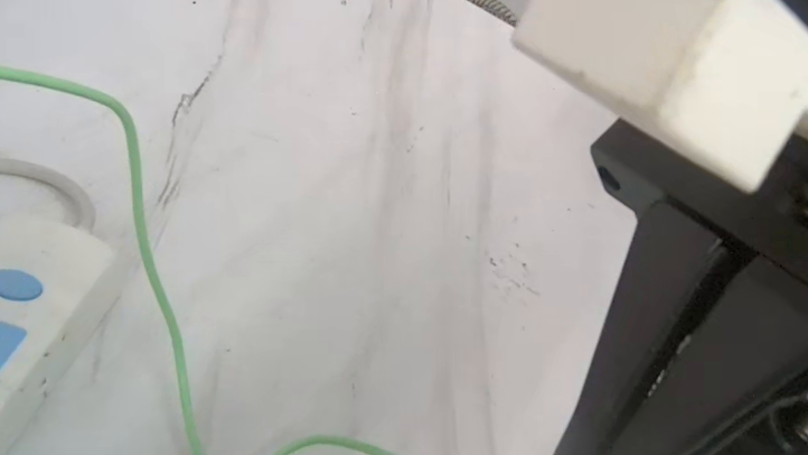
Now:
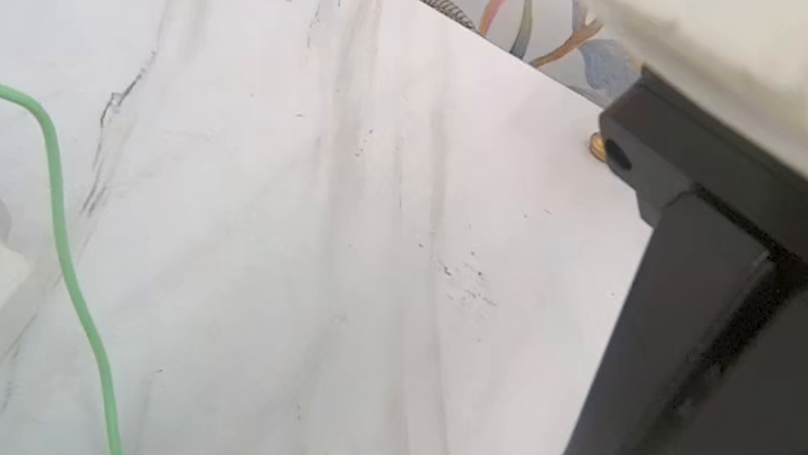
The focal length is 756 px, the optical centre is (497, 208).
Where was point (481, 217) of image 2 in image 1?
[526, 210]
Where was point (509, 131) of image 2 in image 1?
[554, 127]
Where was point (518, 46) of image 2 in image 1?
hidden
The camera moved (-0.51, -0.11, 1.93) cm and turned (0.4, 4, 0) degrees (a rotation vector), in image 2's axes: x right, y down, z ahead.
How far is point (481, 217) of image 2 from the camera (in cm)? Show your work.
In image 1: (526, 210)
Lens distortion: small
With the camera's turn undone = (526, 210) rotated by (-0.4, -4, 0) degrees = (473, 215)
Disparity in x = 473 - 481 = -8 px, too small to triangulate
Estimated depth ≈ 47.2 cm
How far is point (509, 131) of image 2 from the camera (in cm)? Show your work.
In image 1: (554, 127)
Lens distortion: small
With the camera's turn undone = (554, 127) rotated by (-0.4, -4, 0) degrees = (501, 133)
Disparity in x = 501 - 509 = -8 px, too small to triangulate
Estimated depth ≈ 55.6 cm
